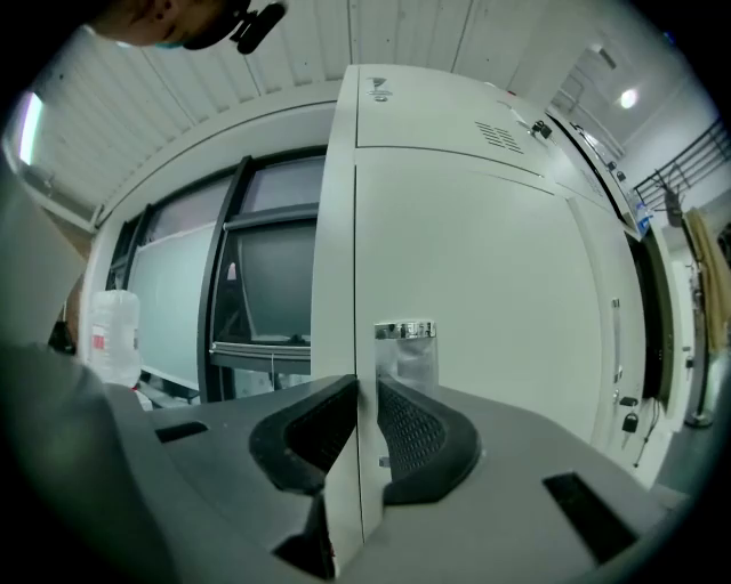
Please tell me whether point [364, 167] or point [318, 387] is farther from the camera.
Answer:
point [364, 167]
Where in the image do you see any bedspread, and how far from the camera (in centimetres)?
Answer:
The camera can't see the bedspread from here.
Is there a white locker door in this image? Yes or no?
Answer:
yes
